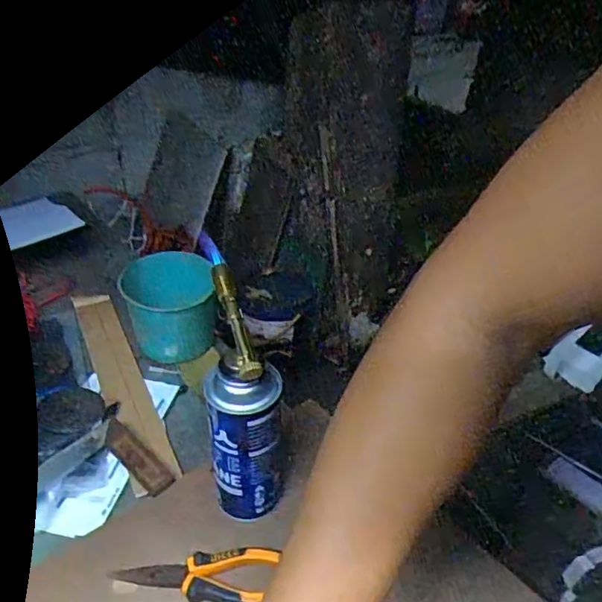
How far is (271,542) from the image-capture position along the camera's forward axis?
1.747 feet

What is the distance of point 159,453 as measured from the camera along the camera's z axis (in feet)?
2.021

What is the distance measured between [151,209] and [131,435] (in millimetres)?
736

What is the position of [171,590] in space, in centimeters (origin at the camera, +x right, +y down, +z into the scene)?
(-11.2, 25.1, 48.5)

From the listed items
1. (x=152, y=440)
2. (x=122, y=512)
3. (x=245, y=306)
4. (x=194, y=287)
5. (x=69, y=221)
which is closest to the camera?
(x=122, y=512)

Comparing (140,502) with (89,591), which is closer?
(89,591)

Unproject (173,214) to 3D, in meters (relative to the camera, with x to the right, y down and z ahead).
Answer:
(-0.297, -0.202, 1.296)

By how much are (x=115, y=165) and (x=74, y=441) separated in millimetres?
621

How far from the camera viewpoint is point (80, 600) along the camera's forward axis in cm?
48.0

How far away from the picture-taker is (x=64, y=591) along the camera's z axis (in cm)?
48.4

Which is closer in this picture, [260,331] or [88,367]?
[88,367]

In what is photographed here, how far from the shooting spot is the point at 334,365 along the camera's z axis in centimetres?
166.9

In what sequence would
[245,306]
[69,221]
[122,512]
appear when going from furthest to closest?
[245,306], [69,221], [122,512]

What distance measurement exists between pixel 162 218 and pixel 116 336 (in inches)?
21.40

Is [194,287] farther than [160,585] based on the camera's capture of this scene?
Yes

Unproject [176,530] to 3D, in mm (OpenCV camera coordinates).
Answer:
(-121, 223, 541)

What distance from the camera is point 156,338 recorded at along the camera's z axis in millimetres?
714

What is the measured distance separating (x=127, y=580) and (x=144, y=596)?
0.88 inches

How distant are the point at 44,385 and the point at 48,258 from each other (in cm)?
23.4

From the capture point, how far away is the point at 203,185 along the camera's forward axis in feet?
3.527

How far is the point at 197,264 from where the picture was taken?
0.733 metres

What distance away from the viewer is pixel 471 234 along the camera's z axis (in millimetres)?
294

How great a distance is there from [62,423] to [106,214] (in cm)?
70.5
